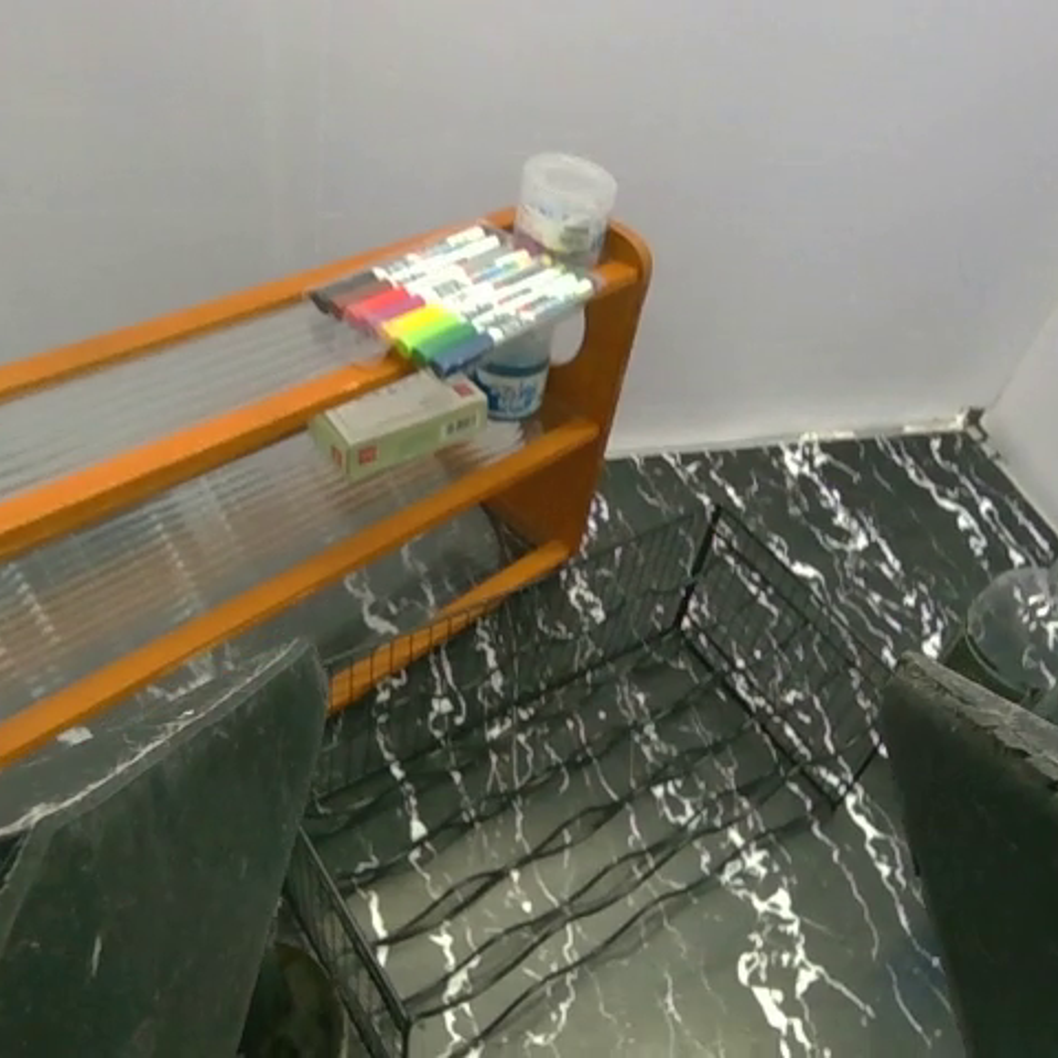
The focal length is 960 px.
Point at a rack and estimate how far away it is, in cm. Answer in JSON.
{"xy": [40, 527], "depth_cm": 38.8}
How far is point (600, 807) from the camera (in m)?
0.674
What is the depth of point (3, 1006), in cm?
7.3
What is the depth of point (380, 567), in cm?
79.1
